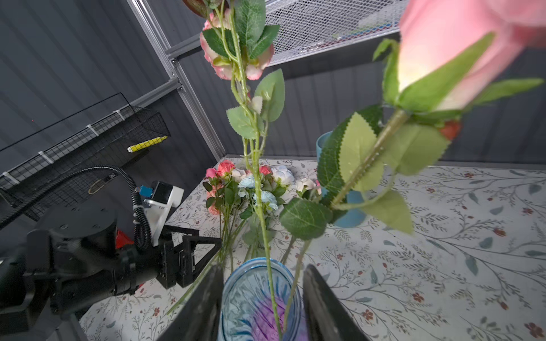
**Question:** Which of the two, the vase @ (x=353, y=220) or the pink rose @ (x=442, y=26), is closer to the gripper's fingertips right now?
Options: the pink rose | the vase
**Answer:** the pink rose

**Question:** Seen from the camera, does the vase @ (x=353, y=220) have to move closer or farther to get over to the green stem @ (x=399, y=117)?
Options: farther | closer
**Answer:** closer

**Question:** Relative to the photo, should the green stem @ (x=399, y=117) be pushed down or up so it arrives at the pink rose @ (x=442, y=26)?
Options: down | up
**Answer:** up

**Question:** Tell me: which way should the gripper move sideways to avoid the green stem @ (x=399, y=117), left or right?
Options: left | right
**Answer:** left

